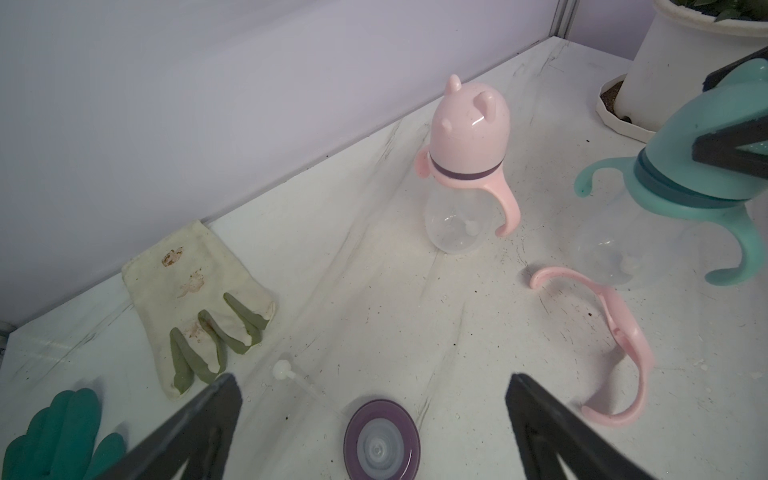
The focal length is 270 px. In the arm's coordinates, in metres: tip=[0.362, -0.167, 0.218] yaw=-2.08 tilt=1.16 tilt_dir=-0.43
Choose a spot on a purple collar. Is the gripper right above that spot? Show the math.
Purple collar: at (381, 441)
Where the gripper would land: (413, 436)
Error right in the image ≈ -0.027 m
Error up in the image ≈ -0.003 m
Image right, in the arm's axes = (cos(yaw), sin(yaw)) = (cos(-2.08), sin(-2.08)) = (-0.487, -0.873)
Image up, in the arm's axes = (-sin(yaw), cos(yaw)) = (0.873, -0.487)
Move = error right × image right + error up × image up = -0.027 × (-0.487, -0.873) + (-0.003) × (0.873, -0.487) = (0.011, 0.025) m
New position = tip + move = (0.362, -0.167) + (0.011, 0.025) = (0.373, -0.142) m
Distance to move = √(0.011² + 0.025²) = 0.027 m
Lined up (within 0.02 m)? 0.027 ≥ 0.02, so no
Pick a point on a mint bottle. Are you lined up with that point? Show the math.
Mint bottle: at (673, 165)
Where the gripper would land: (413, 436)
Error right in the image ≈ 0.201 m
Error up in the image ≈ 0.134 m
Image right, in the arm's axes = (cos(yaw), sin(yaw)) = (cos(-2.08), sin(-2.08)) = (-0.487, -0.873)
Image up, in the arm's axes = (-sin(yaw), cos(yaw)) = (0.873, -0.487)
Move = error right × image right + error up × image up = 0.201 × (-0.487, -0.873) + 0.134 × (0.873, -0.487) = (0.019, -0.241) m
New position = tip + move = (0.362, -0.167) + (0.019, -0.241) = (0.381, -0.408) m
Distance to move = √(0.019² + (-0.241)²) = 0.242 m
Lined up (within 0.02 m)? 0.242 ≥ 0.02, so no
